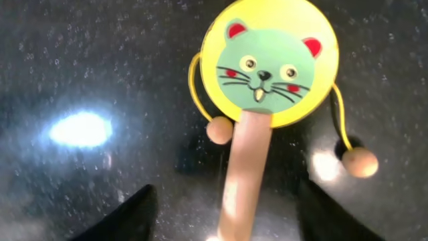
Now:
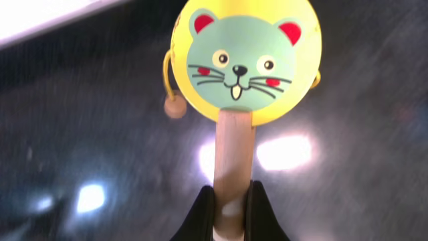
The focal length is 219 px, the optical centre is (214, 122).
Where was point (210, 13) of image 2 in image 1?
moved
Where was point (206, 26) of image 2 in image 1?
moved
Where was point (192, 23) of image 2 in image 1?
moved
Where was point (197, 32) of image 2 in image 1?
moved
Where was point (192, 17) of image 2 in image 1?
moved
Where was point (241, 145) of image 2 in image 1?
moved
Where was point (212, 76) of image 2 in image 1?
moved
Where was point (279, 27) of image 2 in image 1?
moved
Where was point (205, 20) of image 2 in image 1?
moved
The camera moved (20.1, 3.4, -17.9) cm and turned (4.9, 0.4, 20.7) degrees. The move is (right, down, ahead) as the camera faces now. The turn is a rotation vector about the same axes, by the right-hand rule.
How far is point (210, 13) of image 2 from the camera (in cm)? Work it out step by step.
Same point in image 1: it moved, so can't triangulate
Depth ≈ 7.9 cm
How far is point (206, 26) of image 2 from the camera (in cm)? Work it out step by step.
Same point in image 1: it moved, so can't triangulate
Depth ≈ 8.0 cm
